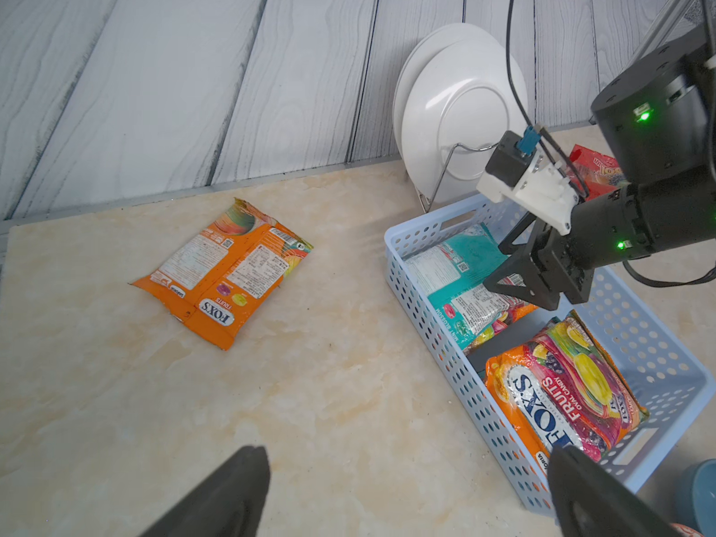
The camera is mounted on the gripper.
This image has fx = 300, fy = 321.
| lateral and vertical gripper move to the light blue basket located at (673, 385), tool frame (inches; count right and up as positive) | (13.1, -7.2) |
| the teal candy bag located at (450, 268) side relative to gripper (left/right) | right |
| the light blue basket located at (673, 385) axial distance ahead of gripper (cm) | 21.1 |
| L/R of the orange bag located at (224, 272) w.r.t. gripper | left |
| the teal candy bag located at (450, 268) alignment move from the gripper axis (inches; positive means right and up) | (2.7, -3.0) |
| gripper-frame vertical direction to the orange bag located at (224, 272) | down |
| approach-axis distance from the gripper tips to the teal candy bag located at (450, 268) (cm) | 29.4 |
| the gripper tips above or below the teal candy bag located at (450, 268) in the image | below |
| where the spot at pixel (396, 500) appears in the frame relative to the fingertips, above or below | below |
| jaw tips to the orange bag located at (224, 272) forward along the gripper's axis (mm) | 271 |
